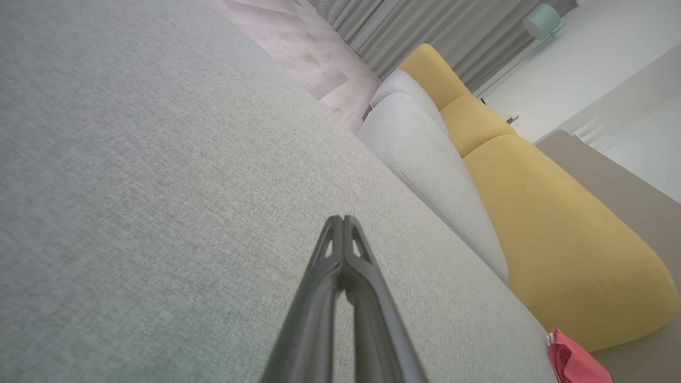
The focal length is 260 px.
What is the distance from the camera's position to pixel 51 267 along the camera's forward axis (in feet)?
0.328

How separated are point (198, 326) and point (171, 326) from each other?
0.039 feet

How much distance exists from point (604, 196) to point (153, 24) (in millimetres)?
1568

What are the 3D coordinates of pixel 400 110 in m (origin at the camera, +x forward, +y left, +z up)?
(1.072, -0.247, 0.380)

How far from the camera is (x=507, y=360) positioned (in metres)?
0.302

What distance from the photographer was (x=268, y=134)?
0.240m

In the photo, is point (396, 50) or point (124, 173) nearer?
point (124, 173)

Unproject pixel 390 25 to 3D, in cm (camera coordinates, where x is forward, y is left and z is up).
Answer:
(306.8, -59.5, 212.4)

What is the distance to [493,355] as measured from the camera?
0.286 m

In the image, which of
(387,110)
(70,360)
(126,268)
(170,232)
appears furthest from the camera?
(387,110)

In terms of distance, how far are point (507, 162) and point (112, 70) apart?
145.2cm

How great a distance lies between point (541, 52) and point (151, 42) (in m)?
3.426

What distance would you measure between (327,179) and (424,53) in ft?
8.854

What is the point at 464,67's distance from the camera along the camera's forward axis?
312.3 centimetres

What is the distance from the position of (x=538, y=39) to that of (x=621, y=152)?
5.902 feet

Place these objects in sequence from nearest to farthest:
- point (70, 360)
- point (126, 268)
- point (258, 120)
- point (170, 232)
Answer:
point (70, 360), point (126, 268), point (170, 232), point (258, 120)

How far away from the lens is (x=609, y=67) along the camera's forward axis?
5.178 ft

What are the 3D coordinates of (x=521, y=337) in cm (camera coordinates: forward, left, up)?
(38.1, -27.4, -20.4)

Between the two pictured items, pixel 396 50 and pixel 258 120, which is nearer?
pixel 258 120

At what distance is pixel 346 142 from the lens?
35.9cm

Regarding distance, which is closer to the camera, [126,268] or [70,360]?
[70,360]

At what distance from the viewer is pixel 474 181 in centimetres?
133.3

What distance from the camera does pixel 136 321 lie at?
110 mm
